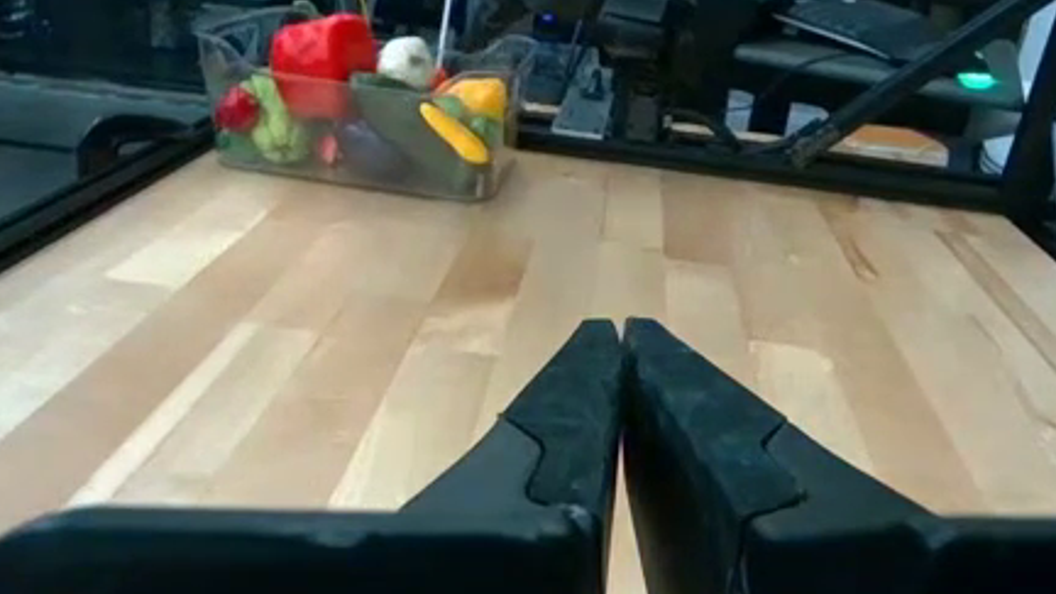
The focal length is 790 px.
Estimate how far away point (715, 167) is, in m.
0.744
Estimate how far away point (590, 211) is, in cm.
62.7
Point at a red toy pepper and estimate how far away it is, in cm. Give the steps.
Position in the image: (323, 47)
Endpoints: (315, 21), (337, 119)
Apparent size = sqrt((337 - 315)^2 + (119 - 21)^2) = 100 px
Actual size: about 7.8 cm
Depth = focal length * actual size / apparent size = 790 * 7.8 / 100 = 61.6 cm
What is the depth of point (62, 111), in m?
3.289
